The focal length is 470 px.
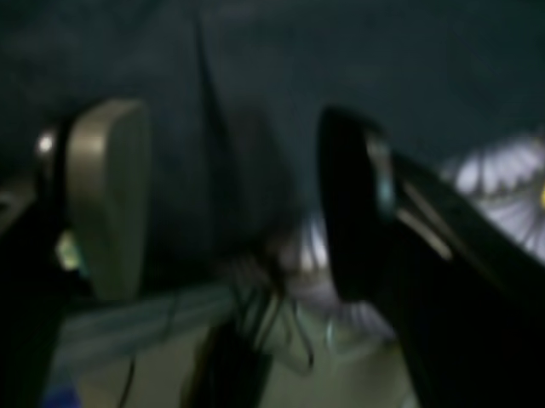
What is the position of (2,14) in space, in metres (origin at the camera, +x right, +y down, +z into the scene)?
(-0.114, -0.080, 0.181)

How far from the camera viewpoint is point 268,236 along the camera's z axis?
5.76 inches

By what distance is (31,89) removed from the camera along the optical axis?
178 mm

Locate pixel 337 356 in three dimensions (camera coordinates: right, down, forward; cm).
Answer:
(11.1, 26.7, 85.6)

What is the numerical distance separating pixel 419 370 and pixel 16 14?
19.5 cm

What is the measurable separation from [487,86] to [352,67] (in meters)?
0.04

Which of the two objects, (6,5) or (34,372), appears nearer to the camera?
(34,372)

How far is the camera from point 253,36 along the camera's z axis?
15.6 centimetres

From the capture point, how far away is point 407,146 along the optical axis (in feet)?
0.47

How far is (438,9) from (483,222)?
0.09m

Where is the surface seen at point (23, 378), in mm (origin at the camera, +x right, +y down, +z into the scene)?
(-43, 30, 79)

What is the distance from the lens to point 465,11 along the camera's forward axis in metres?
0.14

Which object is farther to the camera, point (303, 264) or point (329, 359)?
point (329, 359)

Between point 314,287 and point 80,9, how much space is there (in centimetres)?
13.9

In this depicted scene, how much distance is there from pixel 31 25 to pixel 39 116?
4.0cm

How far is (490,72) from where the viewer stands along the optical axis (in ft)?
0.45

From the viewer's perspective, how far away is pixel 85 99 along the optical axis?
0.17 m

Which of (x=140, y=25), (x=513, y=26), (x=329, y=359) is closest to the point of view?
(x=513, y=26)

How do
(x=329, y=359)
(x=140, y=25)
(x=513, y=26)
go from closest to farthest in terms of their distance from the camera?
(x=513, y=26)
(x=140, y=25)
(x=329, y=359)

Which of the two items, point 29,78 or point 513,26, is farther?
point 29,78

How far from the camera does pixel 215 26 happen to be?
160 millimetres

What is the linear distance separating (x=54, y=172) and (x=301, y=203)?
8.1 centimetres

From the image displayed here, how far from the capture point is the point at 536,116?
0.442ft
